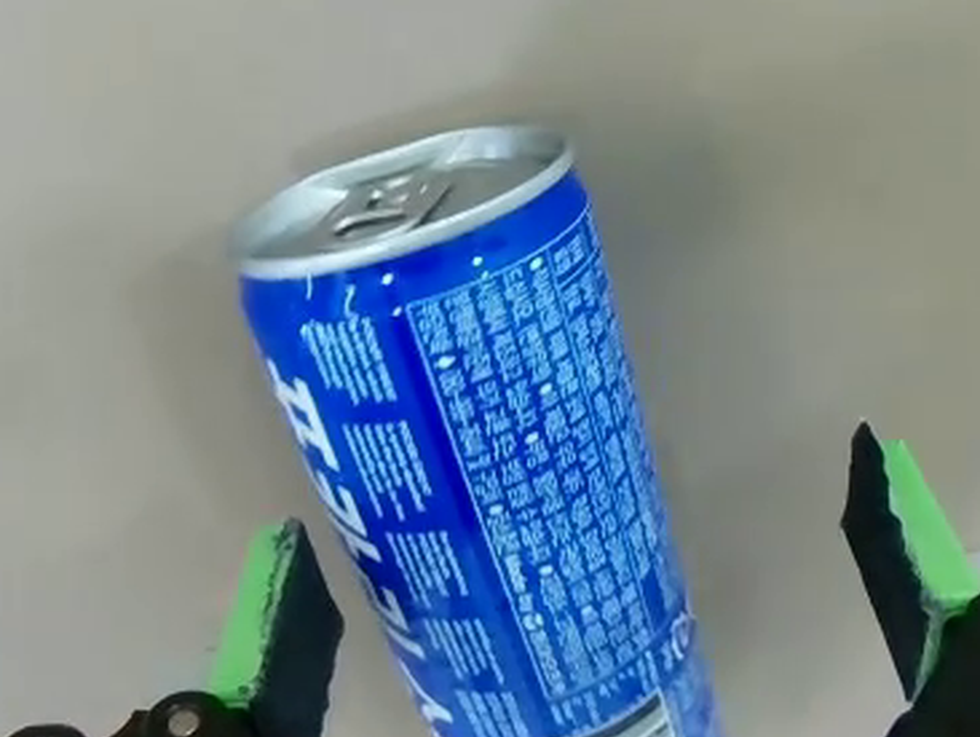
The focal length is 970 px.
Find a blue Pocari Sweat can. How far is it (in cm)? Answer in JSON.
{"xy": [421, 280], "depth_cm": 11.4}
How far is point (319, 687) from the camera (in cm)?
12.3
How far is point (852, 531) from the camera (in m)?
0.135
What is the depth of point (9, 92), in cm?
15.3
